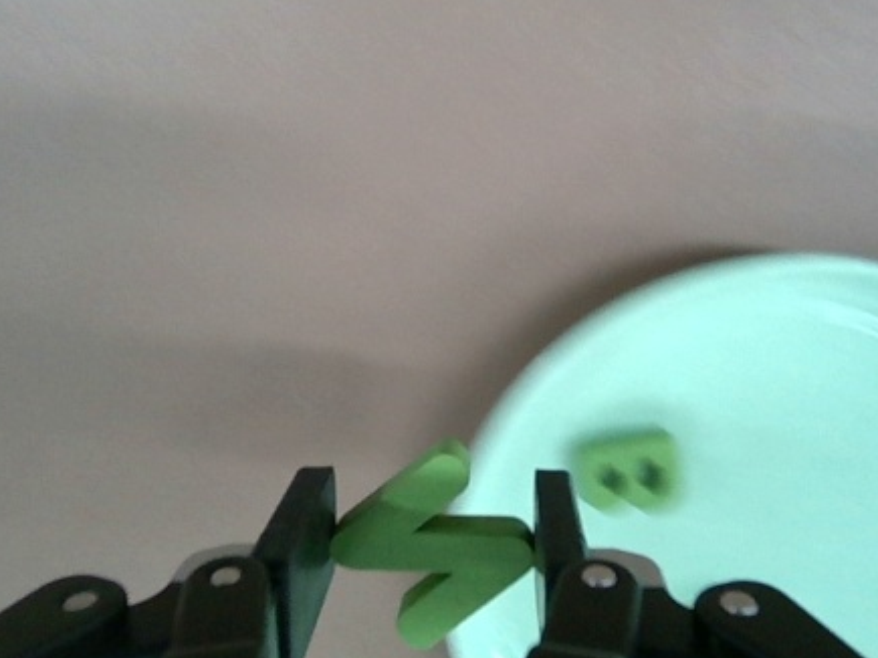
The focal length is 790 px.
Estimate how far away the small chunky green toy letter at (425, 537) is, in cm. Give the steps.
Physical size: about 3.0 cm
Endpoints: (385, 485), (481, 607)
Size in the image = sqrt((481 - 385)^2 + (607 - 485)^2) = 155 px
Depth = focal length * physical size / size in the image = 790 * 3.0 / 155 = 15.3 cm
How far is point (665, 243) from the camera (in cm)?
24.0
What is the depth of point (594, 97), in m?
0.23
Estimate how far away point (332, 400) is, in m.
0.25
